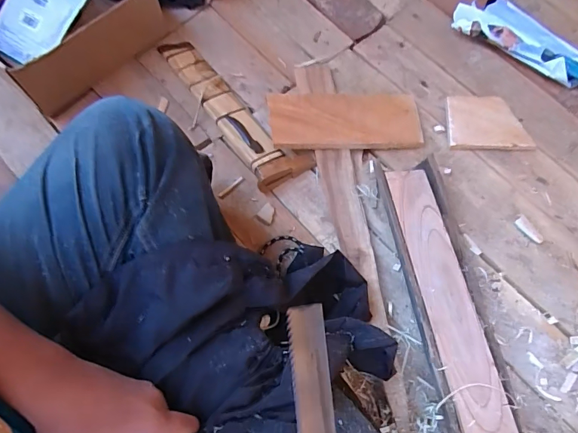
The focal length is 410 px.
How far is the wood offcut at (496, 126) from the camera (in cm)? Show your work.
Edge pixels: (448, 139), (532, 140)
True size ≈ 13.7 cm
Apparent size = sqrt((532 - 448)^2 + (140 - 139)^2) = 84 px
Depth = focal length * true size / apparent size = 410 * 13.7 / 84 = 66.9 cm
